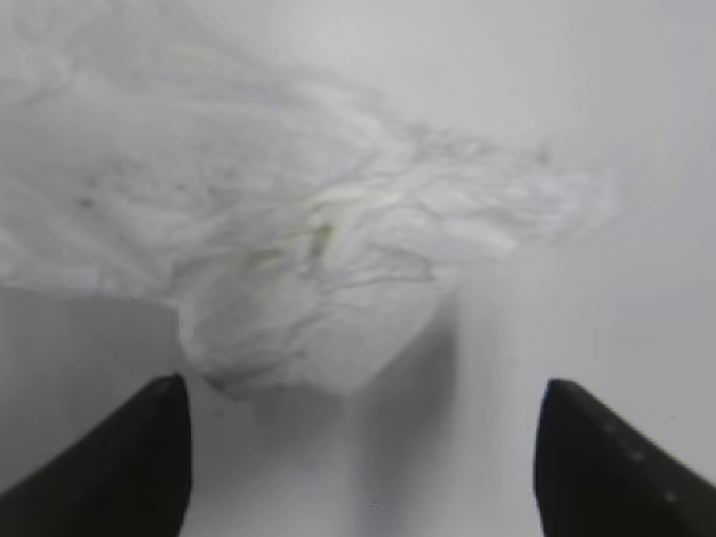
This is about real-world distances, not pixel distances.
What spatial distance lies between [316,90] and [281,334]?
4.8 centimetres

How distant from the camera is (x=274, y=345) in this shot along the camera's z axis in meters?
0.133

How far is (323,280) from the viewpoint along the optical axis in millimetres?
140

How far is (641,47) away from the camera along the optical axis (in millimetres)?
164

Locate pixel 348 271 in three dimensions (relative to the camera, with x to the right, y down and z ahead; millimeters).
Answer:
(-2, 1, 142)

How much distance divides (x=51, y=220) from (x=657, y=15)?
14.3cm

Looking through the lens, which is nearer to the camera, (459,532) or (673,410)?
(459,532)

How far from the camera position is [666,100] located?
173 mm

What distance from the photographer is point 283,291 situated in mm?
129

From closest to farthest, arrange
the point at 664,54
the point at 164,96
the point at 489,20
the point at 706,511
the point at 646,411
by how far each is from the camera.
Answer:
the point at 706,511
the point at 164,96
the point at 489,20
the point at 664,54
the point at 646,411

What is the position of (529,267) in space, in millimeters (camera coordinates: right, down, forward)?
(43, 0, 171)

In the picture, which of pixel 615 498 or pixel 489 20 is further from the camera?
pixel 489 20

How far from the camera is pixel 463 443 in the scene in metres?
0.179

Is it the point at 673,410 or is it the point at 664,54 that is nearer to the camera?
the point at 664,54

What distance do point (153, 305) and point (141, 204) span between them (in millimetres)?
30

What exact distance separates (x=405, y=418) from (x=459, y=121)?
0.073 metres

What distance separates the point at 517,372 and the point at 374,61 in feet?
0.294

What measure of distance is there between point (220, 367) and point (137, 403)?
0.019m

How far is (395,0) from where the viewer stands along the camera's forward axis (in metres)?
0.135

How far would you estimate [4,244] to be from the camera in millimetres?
102

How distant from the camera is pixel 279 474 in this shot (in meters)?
0.158

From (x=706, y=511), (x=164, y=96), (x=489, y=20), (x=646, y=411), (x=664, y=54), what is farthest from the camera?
(x=646, y=411)

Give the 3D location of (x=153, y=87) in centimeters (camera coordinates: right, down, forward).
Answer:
(-3.5, -3.1, 11.6)
